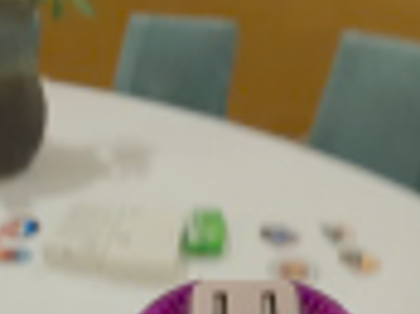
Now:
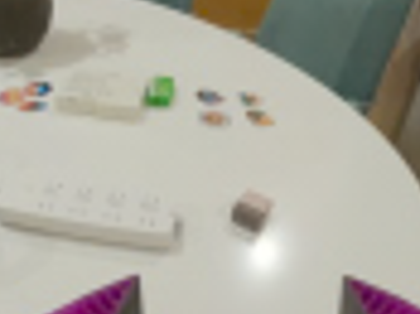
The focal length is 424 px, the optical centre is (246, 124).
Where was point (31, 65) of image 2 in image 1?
[16, 190]
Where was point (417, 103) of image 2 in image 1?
out of view
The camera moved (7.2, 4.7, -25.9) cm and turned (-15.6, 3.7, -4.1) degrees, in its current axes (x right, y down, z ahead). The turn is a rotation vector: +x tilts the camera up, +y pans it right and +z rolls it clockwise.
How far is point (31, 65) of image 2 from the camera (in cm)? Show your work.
In image 1: (16, 190)
Lens distortion: too large to triangulate
Depth ≈ 80.3 cm
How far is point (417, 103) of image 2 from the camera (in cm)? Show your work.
In image 1: out of view, so can't triangulate
Depth ≈ 139.8 cm
